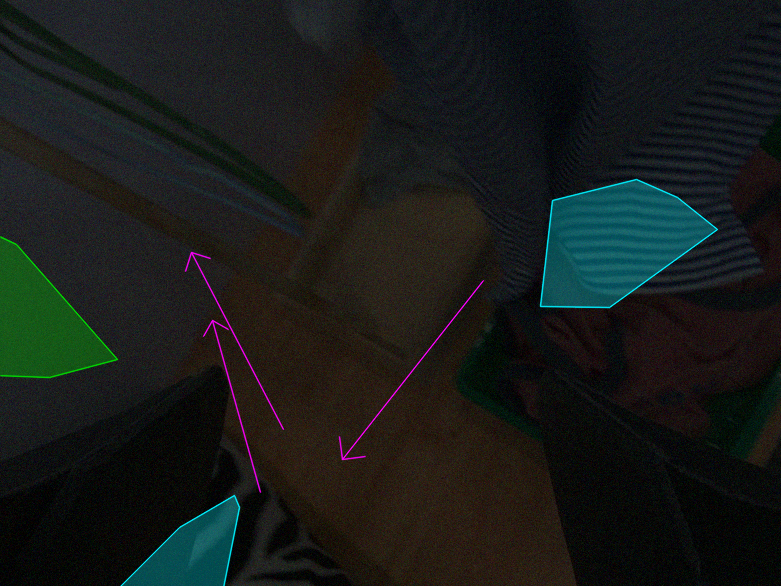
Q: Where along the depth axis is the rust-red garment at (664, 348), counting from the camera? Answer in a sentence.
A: The depth of the rust-red garment at (664, 348) is 41 centimeters.
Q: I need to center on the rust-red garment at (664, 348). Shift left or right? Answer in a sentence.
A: With the gripper as reference, the rust-red garment at (664, 348) sits to the right.
